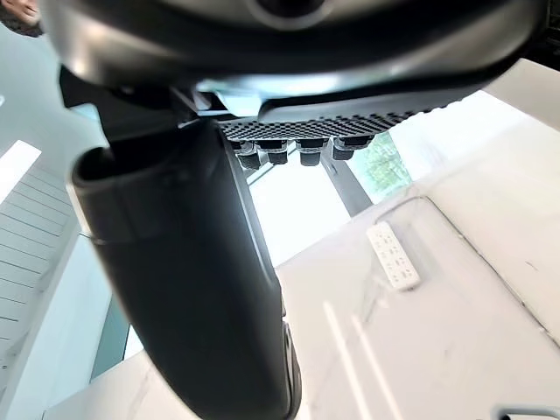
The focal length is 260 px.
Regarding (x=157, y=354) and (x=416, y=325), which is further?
(x=416, y=325)

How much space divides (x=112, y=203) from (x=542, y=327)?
75.4 centimetres

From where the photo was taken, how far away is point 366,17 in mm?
40

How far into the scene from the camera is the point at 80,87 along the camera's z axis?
0.155 ft

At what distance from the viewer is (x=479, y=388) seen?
537 mm

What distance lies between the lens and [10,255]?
6.602ft

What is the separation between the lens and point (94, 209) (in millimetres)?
45

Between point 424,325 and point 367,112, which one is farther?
point 424,325

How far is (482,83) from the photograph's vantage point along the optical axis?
0.158 feet

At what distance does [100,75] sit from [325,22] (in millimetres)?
39

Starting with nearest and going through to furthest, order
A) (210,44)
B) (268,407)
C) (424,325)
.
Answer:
(210,44)
(268,407)
(424,325)

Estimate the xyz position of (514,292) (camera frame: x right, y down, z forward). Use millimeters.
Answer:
(493, 171, 568)

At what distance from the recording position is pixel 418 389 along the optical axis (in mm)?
599

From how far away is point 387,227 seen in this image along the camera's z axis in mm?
815

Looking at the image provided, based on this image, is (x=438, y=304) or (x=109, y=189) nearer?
(x=109, y=189)

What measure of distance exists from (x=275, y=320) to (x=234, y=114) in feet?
0.17

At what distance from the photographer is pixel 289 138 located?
0.09m

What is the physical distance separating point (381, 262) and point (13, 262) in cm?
268.6

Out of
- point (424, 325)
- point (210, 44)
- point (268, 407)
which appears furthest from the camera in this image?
point (424, 325)

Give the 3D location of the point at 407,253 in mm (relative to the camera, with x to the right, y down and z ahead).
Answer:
(346, 113, 753)

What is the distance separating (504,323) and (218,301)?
28.77 inches

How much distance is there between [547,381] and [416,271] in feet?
1.03

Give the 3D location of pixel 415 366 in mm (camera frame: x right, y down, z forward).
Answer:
(305, 360, 623)
